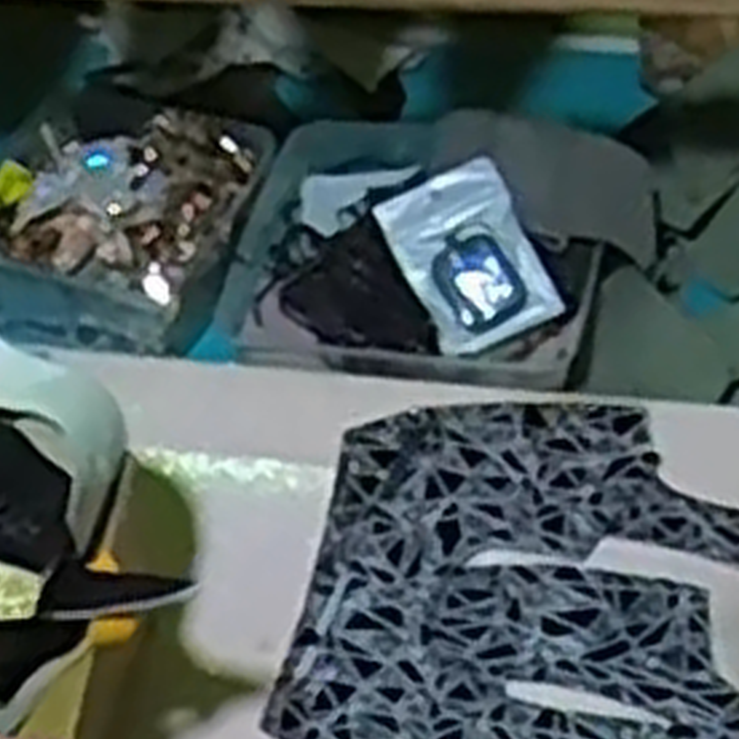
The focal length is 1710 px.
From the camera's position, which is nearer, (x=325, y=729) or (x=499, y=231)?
(x=325, y=729)

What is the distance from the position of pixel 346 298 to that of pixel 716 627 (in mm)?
311

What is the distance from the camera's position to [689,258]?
97.8 cm

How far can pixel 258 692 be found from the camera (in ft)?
2.199

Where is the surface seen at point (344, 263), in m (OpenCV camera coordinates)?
(-0.014, -0.057, 0.914)

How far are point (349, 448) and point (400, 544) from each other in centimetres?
5.0

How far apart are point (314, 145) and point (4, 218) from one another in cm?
18.7

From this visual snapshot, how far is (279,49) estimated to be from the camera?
1142 millimetres

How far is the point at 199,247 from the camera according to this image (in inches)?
37.78

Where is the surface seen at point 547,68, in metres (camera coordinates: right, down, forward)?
(0.117, -0.199, 1.127)

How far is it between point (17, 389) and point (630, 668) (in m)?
0.259

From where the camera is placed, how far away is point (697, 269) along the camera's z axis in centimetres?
97.5

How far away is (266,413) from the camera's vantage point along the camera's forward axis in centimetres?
75.6

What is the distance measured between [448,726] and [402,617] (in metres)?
0.055

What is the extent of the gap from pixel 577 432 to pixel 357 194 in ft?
1.003

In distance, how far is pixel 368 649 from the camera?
2.226ft

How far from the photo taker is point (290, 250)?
0.976m

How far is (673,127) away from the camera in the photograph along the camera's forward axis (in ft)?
3.248

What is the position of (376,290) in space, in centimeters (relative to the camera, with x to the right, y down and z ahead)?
(0.3, -4.2, 91.1)

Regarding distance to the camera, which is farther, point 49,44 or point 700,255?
point 49,44

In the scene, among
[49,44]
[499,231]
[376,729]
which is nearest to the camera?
[376,729]

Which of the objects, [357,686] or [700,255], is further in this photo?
[700,255]

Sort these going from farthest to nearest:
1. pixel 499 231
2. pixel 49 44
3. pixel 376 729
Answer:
1. pixel 49 44
2. pixel 499 231
3. pixel 376 729
